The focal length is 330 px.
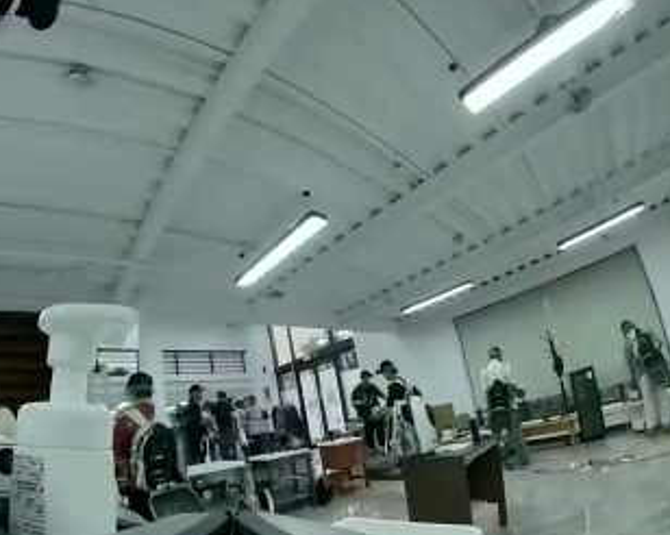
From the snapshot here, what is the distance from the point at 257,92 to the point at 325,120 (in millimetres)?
499

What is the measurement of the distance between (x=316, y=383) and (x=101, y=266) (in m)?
4.044

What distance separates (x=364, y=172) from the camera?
277.8 cm

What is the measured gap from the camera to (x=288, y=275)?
3.999 meters

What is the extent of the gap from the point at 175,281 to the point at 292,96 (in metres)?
2.421

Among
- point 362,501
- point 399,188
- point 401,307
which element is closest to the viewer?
point 399,188

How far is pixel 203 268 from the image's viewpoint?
3.347 metres

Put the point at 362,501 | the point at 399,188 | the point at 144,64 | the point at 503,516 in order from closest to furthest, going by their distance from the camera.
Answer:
the point at 144,64 → the point at 503,516 → the point at 399,188 → the point at 362,501

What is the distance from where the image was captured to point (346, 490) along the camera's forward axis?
4.100 meters

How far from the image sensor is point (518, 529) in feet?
6.638

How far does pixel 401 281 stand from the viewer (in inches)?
201.85

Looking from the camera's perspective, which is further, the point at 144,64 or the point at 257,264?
the point at 257,264

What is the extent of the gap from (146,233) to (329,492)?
383.5 centimetres

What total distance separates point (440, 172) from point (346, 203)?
83.7cm

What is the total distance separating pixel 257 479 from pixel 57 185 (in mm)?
3644

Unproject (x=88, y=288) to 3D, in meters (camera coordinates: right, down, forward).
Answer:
(-2.601, 0.102, 2.896)

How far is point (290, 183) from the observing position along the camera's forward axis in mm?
2648

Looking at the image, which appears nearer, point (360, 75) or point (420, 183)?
point (360, 75)

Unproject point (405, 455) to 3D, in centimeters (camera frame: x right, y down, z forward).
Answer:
(54.3, 123.4, 205.3)

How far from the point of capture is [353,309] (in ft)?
17.770

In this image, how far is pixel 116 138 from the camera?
67.99 inches

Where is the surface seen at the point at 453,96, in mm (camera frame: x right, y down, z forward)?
(832, -1164, 2286)

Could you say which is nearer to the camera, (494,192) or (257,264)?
(257,264)
